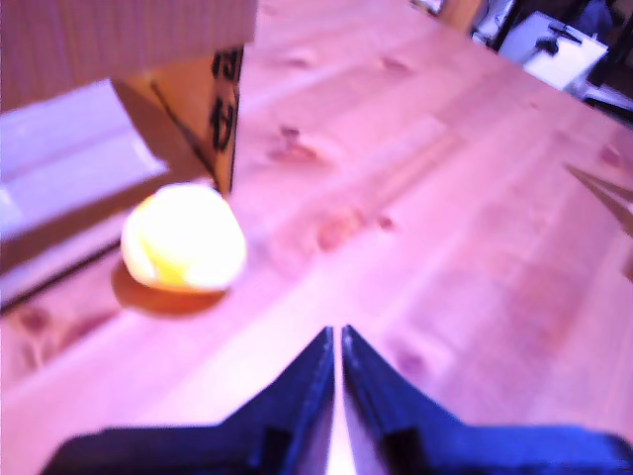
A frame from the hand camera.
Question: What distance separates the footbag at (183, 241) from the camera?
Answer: 20.7 cm

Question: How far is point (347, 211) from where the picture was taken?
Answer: 30.7 cm

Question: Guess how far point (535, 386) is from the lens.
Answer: 25.0 cm

